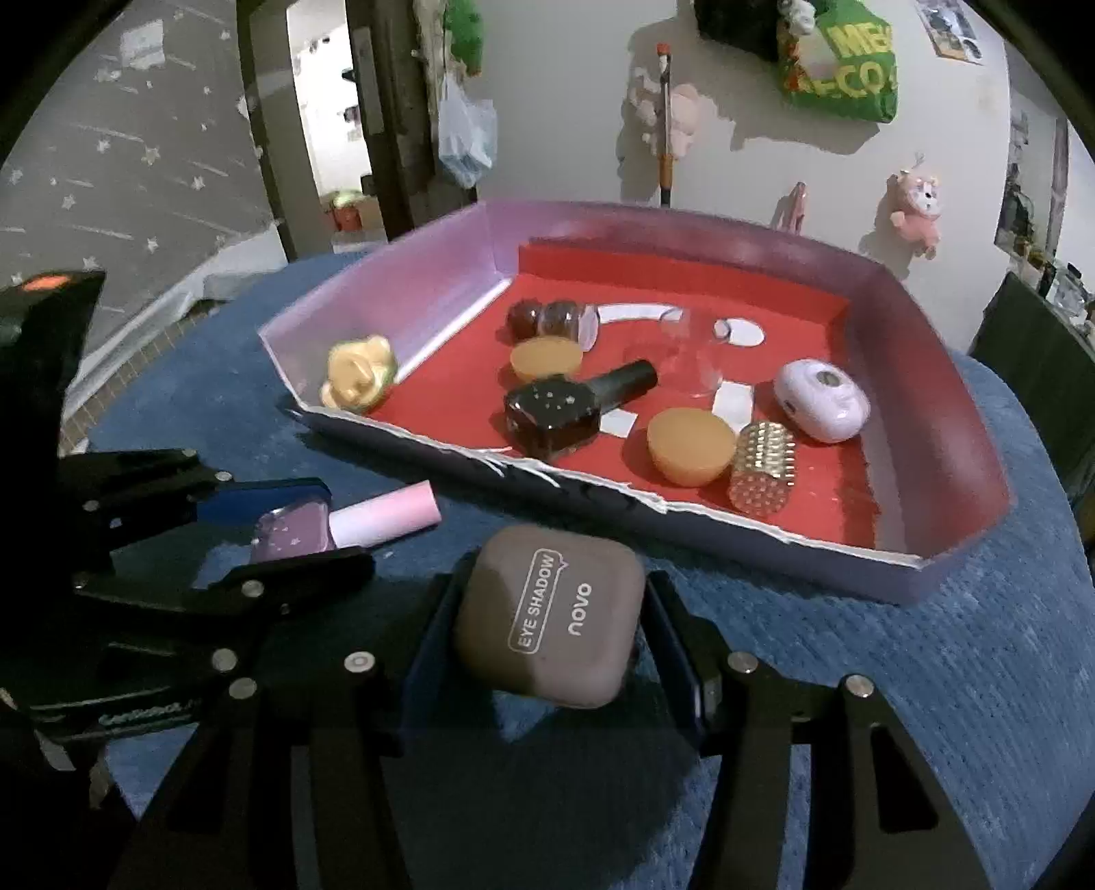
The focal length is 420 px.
In a selfie-style mirrored version of this photo, is the gold studded roller on the left side?
[A] yes
[B] no
A
Would a gripper starting at the right edge of the image have more or less risk of hitting the gold studded roller than one at the left edge?
[A] more
[B] less
A
